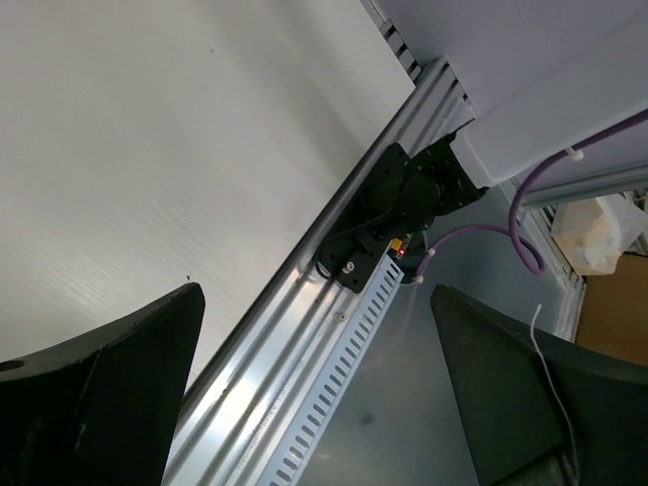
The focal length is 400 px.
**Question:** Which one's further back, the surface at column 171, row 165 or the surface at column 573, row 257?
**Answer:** The surface at column 573, row 257, by depth.

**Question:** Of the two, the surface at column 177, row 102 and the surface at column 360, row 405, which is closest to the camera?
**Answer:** That's the surface at column 177, row 102.

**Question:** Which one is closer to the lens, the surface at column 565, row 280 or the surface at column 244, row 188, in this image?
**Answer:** Closer: the surface at column 244, row 188

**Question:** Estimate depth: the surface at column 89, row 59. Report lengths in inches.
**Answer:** Its depth is about 12.0 inches.

